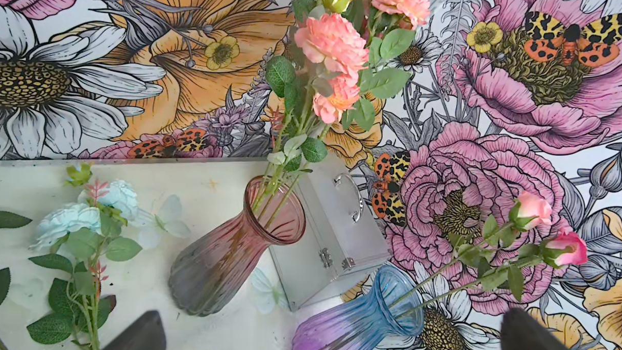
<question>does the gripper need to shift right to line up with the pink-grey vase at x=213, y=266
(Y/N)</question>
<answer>N</answer>
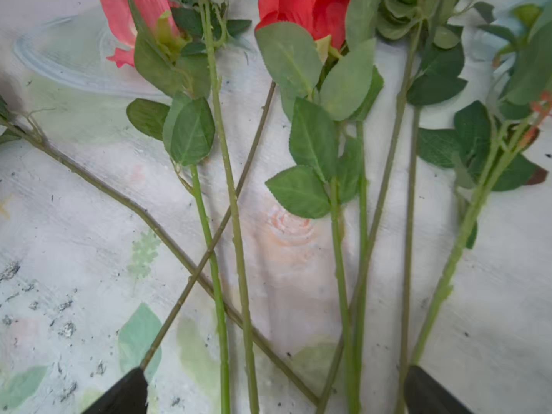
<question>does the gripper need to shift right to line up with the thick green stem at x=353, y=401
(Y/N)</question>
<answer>Y</answer>
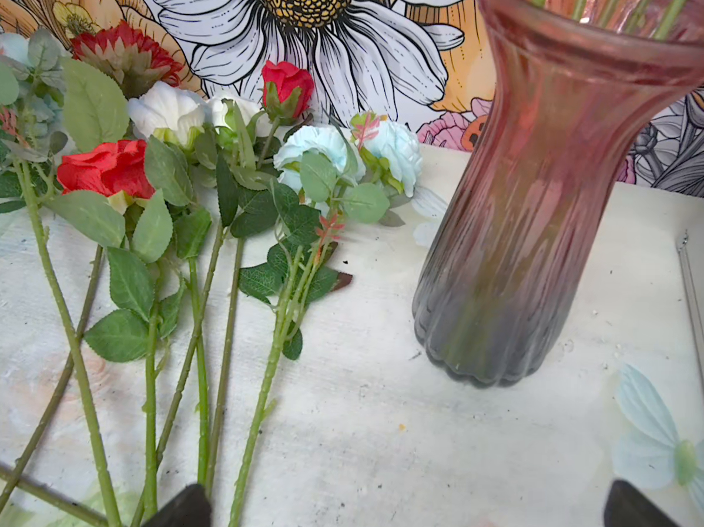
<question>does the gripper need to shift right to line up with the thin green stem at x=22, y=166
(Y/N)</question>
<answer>N</answer>
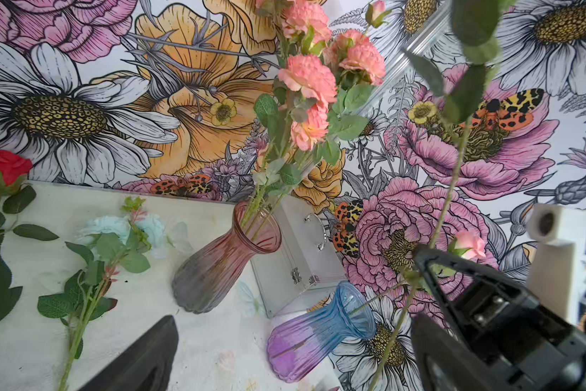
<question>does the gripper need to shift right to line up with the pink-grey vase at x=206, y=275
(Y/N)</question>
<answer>N</answer>
